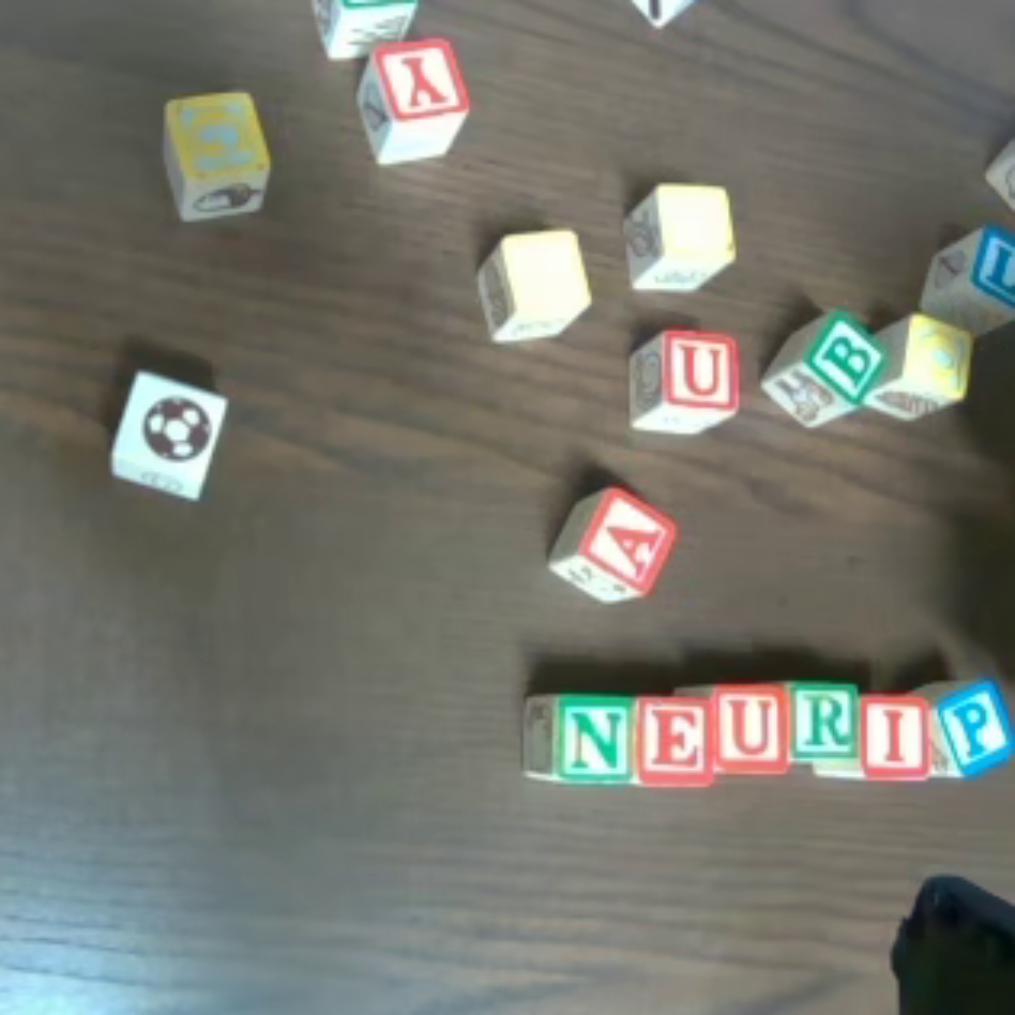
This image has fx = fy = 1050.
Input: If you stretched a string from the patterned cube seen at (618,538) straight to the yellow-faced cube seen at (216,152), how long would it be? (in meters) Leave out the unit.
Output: 0.192
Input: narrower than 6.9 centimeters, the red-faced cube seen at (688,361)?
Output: Yes
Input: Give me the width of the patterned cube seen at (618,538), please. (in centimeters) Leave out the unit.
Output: 3.6
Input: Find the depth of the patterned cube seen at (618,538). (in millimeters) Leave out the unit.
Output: 369
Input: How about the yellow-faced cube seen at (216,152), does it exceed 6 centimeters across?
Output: No
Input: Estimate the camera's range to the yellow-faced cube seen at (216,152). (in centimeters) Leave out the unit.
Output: 35.4
